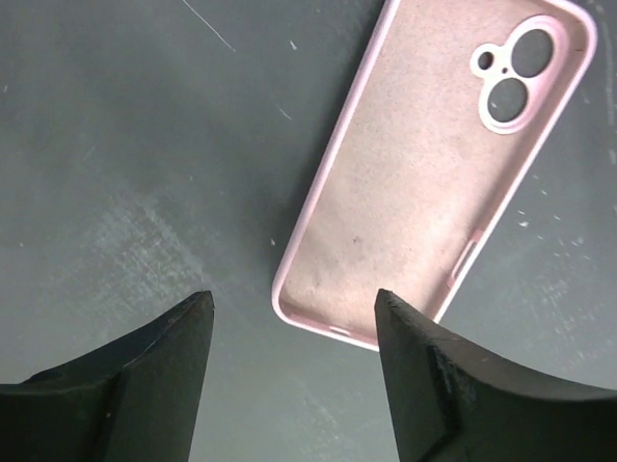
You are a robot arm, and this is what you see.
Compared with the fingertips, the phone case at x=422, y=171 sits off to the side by 5 centimeters right.
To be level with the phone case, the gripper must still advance 5 centimeters.
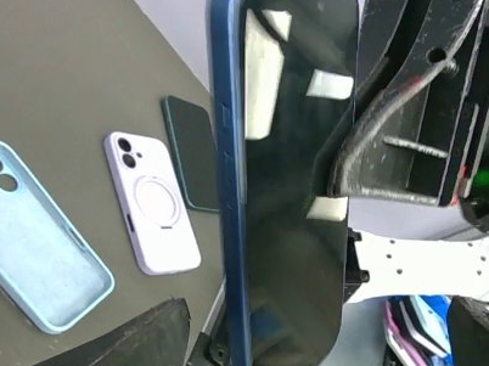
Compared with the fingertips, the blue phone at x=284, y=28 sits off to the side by 1 centimeter left.
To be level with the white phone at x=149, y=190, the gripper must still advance 28 centimeters.
